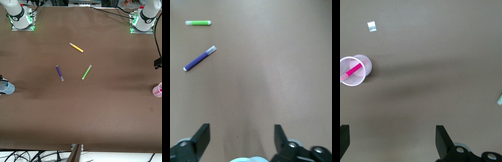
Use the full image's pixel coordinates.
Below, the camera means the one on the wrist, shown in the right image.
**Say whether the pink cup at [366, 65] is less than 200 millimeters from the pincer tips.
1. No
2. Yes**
1.

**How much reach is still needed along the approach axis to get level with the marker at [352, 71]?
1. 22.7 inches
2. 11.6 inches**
2.

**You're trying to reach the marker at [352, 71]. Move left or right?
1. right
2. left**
2.

